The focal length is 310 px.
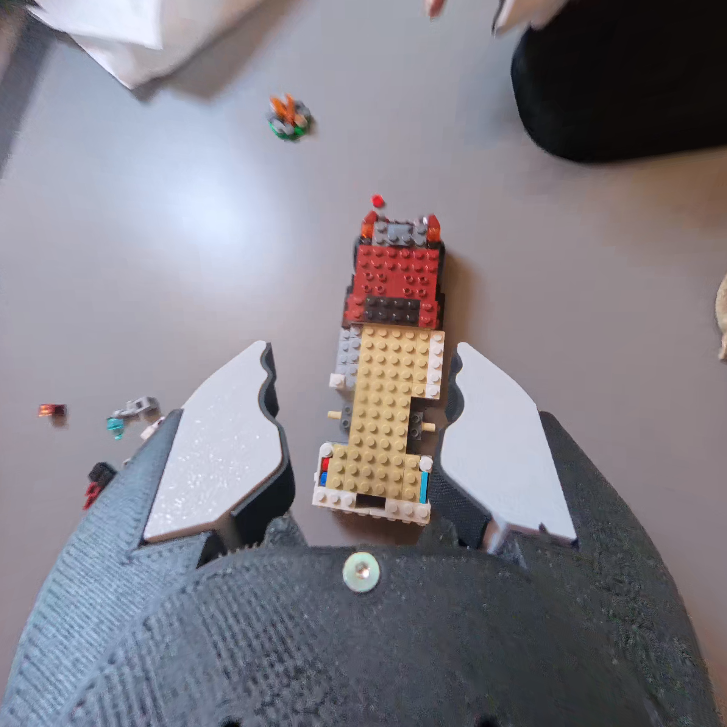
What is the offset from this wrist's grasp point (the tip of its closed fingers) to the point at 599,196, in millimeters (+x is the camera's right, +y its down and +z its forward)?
(161, -104, 63)

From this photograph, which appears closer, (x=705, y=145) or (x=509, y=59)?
(x=705, y=145)

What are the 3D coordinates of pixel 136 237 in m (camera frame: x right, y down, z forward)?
(-0.175, -0.097, 0.236)

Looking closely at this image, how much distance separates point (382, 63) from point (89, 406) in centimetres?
34.1

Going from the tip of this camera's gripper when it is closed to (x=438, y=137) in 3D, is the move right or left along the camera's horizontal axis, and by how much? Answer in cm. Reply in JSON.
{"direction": "right", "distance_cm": 5.6}

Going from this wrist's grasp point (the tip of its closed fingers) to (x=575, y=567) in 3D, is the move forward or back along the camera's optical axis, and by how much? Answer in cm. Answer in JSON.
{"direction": "back", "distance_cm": 9.0}

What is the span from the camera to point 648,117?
0.633ft

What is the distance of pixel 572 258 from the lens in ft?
0.660

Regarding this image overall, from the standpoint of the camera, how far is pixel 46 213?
0.248 m

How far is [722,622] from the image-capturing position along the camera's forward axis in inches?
6.13

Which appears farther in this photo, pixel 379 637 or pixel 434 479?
pixel 434 479

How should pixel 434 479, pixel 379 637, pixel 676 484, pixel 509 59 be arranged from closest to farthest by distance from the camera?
pixel 379 637, pixel 434 479, pixel 676 484, pixel 509 59

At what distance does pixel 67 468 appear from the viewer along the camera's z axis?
8.09 inches

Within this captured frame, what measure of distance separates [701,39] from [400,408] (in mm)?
309

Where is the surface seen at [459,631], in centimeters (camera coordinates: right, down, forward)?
(1.4, 3.8, 4.3)

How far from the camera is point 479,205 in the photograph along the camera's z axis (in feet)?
0.703

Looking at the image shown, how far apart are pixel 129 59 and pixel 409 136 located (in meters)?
0.235

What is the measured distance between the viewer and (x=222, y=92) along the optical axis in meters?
0.254

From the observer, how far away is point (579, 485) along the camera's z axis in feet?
0.223

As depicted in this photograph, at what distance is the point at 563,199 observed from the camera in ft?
0.686

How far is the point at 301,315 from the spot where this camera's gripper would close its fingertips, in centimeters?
8.4

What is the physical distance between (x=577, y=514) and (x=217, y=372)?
0.105 metres

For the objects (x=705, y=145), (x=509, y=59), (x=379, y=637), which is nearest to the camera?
(x=379, y=637)

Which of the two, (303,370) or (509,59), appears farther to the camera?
(509,59)

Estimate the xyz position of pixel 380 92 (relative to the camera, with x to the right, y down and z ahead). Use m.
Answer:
(0.014, -0.212, 0.239)

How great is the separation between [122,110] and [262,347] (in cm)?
30.4

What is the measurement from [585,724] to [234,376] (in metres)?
0.102
